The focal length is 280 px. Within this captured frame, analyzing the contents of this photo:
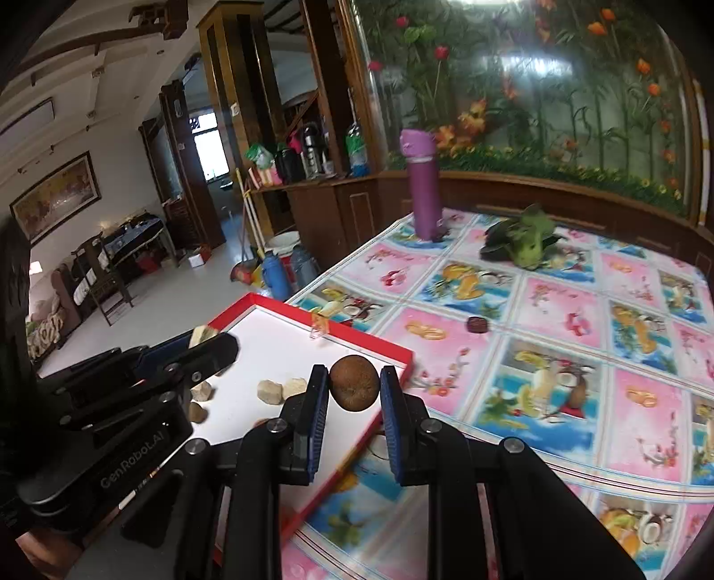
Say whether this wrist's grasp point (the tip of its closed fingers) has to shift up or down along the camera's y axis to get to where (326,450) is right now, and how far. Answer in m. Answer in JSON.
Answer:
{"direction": "down", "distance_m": 0.091}

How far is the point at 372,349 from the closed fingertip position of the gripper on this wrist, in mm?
161

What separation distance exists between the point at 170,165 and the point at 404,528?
15.488ft

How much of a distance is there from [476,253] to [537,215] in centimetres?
13.3

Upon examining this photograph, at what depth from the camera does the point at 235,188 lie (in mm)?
2002

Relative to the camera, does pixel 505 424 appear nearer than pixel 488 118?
Yes

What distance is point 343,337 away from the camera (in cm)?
30.8

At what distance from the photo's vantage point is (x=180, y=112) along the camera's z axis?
7.628 feet

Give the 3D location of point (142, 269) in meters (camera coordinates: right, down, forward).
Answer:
(-3.107, -0.472, 3.152)

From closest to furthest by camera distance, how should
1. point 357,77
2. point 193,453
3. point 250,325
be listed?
point 193,453, point 250,325, point 357,77

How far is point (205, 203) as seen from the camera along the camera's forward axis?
3.07 meters

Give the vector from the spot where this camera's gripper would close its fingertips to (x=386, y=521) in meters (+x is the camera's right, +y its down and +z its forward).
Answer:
(0.023, 0.126, 0.025)

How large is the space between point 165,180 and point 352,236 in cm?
394.0

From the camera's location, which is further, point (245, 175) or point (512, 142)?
point (245, 175)

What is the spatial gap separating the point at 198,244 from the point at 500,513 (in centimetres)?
409.7

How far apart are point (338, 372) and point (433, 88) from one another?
142.8 cm

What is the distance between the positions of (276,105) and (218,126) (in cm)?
52.0

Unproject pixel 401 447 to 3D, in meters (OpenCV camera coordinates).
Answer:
(0.014, 0.042, 0.071)

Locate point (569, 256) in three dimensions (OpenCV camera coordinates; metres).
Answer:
(0.393, -0.082, 0.383)

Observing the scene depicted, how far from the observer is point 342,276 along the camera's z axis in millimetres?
446

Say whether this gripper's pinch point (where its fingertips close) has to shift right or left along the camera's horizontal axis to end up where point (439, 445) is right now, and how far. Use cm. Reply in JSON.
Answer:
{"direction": "right", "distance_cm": 2.3}

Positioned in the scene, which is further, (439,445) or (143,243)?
(143,243)

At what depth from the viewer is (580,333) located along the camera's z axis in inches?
9.87

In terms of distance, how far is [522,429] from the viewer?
0.620 feet

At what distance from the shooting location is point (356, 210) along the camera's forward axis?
150.0 cm

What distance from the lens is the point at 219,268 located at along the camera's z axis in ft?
8.66

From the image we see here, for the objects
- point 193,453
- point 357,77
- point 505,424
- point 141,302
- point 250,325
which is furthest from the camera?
point 141,302
